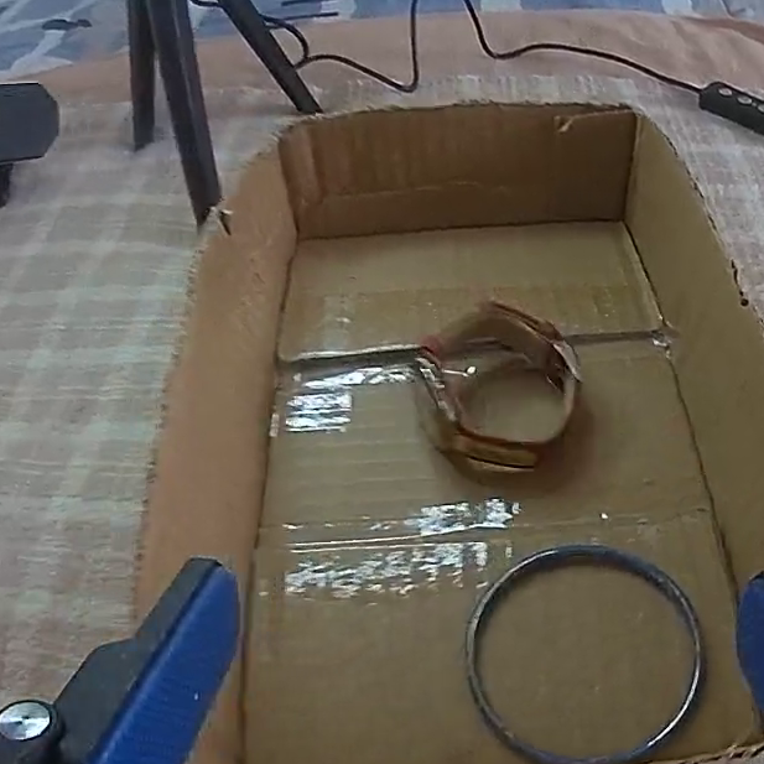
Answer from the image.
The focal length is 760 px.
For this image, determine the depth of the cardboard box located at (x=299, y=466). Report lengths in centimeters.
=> That's 26.4 centimeters.
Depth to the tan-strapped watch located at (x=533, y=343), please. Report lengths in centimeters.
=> Somewhere near 28.0 centimeters.
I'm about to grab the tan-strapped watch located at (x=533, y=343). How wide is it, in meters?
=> About 0.060 meters across.
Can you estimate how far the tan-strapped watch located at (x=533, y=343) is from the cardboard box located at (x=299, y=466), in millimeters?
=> Straight line: 96 millimeters.
